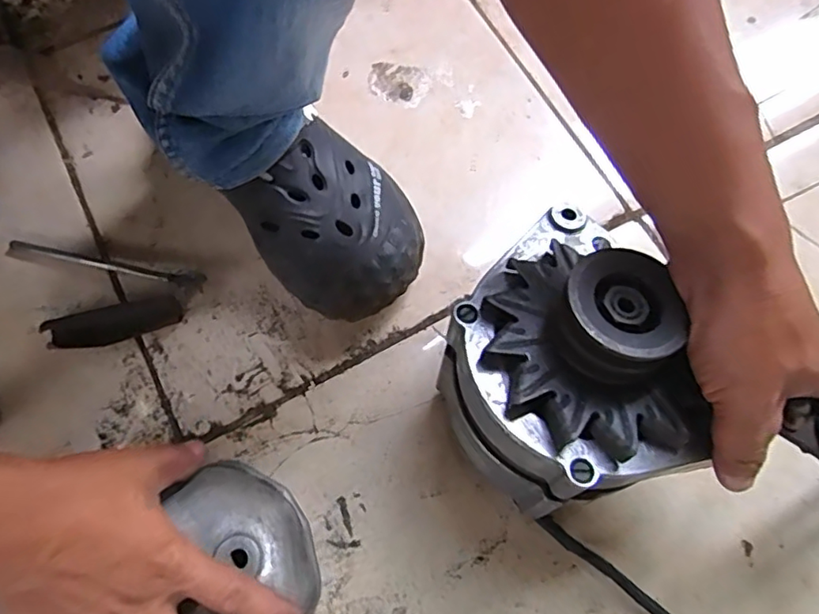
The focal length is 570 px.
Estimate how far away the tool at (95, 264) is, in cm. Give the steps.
Edges: (8, 247), (204, 282)
Actual span parallel to the image plane ≈ 15.9 cm
Span in pixels = sqrt((204 - 8)^2 + (282 - 247)^2) = 199 px
Depth = focal length * actual span / span in pixels = 570 * 15.9 / 199 = 45.5 cm
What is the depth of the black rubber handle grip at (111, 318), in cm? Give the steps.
Edges: (50, 339), (183, 308)
Actual span parallel to the image plane ≈ 10.7 cm
Span in pixels = sqrt((183 - 50)^2 + (339 - 308)^2) = 137 px
Depth = focal length * actual span / span in pixels = 570 * 10.7 / 137 = 44.5 cm
